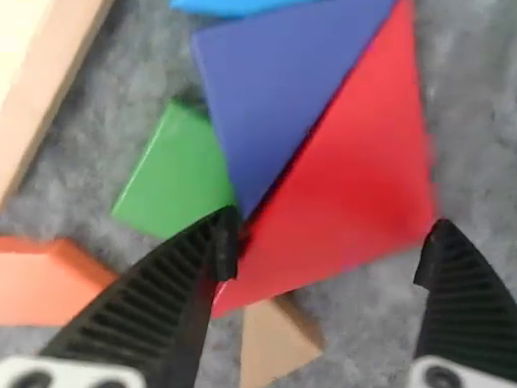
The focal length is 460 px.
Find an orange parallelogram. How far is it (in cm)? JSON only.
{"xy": [5, 278], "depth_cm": 12.9}
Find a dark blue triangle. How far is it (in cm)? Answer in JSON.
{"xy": [281, 99], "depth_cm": 11.0}
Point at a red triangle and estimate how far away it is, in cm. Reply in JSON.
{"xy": [351, 180], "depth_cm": 11.8}
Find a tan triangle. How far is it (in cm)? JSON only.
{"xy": [270, 343], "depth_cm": 13.7}
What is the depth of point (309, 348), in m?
0.137
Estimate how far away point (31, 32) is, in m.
0.109
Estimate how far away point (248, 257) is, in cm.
12.4
